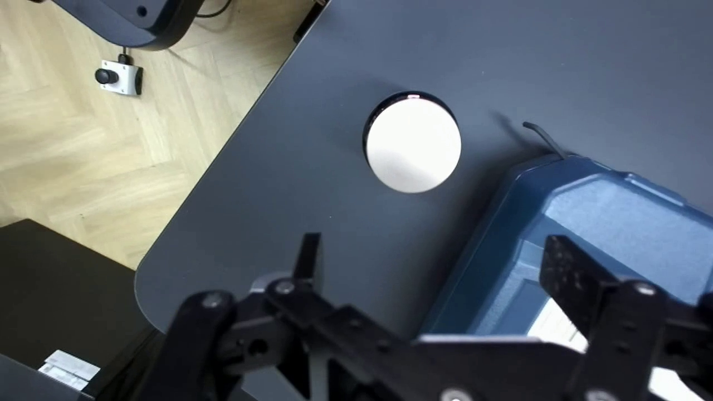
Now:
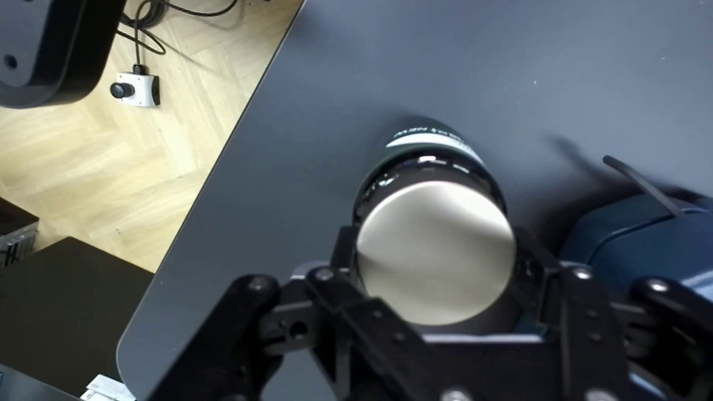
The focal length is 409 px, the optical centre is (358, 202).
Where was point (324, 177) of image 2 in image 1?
[330, 130]
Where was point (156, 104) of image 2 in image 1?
[137, 94]
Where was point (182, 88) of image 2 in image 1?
[165, 81]
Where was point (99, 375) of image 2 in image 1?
[57, 350]
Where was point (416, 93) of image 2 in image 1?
[402, 73]
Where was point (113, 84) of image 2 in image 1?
[99, 70]
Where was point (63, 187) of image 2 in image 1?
[27, 168]
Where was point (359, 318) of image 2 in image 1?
on the gripper
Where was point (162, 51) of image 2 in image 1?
hidden
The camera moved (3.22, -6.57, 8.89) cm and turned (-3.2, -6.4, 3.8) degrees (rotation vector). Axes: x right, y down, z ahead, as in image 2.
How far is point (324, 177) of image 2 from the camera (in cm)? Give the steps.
Match in image 1: (330, 130)
Lens distortion: small
With the camera's turn undone = (330, 130) rotated by (3.2, 6.4, -3.8) degrees = (370, 107)
Disparity in y = 107 − 177 = -70 px
Pixels from centre = 107 − 202 = -95 px
Depth = (focal length × move down − pixels from centre × move ahead) / disparity = (409 × (-6.57) − (-95) × 8.89) / (-70) = (-2687.13 − (-844.55)) / (-70) = -1842.58 / (-70) = 26.3 cm
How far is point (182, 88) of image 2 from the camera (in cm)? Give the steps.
Match in image 1: (165, 81)
Lens distortion: small
With the camera's turn undone = (165, 81) rotated by (3.2, 6.4, -3.8) degrees = (208, 73)
Disparity in x = 208 − 182 = 26 px
Pixels from centre = 208 − 358 = -150 px
Depth = (focal length × move right − pixels from centre × move ahead) / disparity = (409 × 3.22 − (-150) × 8.89) / 26 = (1316.98 − (-1333.5)) / 26 = 2650.48 / 26 = 101.9 cm
